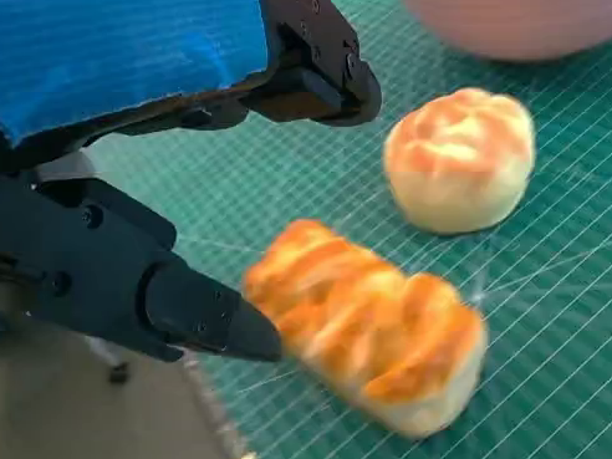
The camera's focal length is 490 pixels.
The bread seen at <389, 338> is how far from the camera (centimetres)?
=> About 18.9 centimetres
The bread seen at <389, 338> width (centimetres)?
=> About 5.5 centimetres
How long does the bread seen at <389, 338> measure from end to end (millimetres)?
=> About 104 millimetres
